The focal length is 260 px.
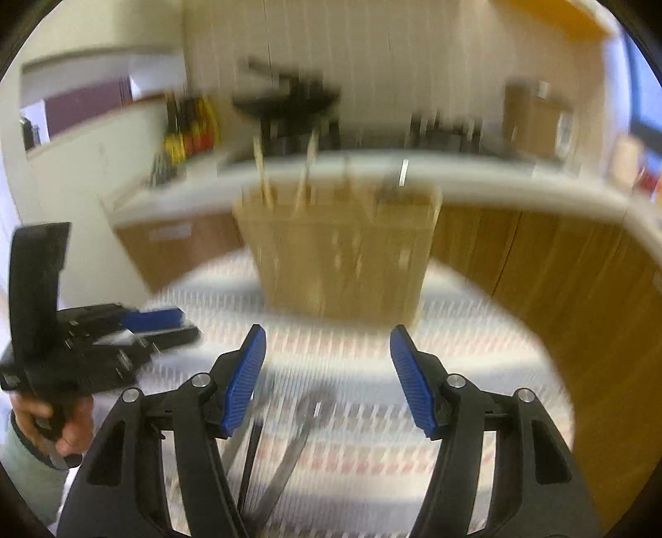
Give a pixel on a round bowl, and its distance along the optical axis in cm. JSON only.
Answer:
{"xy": [308, 418], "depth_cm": 21.5}

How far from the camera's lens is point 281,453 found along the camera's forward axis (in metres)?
0.189

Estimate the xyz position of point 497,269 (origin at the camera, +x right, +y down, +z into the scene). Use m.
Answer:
(0.406, -0.002, 0.519)

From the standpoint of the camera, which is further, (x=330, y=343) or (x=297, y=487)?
(x=330, y=343)

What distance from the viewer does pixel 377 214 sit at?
0.195 m

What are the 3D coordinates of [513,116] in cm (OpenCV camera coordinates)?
(58.0, -48.6, 53.3)

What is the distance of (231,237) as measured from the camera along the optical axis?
52.8 cm

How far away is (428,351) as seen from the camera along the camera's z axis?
255 mm

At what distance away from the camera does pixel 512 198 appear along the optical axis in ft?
1.274

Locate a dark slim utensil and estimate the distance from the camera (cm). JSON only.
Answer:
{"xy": [250, 463], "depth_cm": 17.9}

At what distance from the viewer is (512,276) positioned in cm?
52.9

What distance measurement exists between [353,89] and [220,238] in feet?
2.357

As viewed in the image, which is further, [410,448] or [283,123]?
[283,123]

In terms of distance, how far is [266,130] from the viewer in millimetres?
652

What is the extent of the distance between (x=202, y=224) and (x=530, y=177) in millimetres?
719

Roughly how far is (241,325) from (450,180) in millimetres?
405

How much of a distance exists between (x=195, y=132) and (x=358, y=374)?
898mm

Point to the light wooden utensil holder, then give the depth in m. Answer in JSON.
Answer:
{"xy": [339, 257], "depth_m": 0.236}

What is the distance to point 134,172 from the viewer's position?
22.05 inches

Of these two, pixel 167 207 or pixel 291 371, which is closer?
pixel 291 371
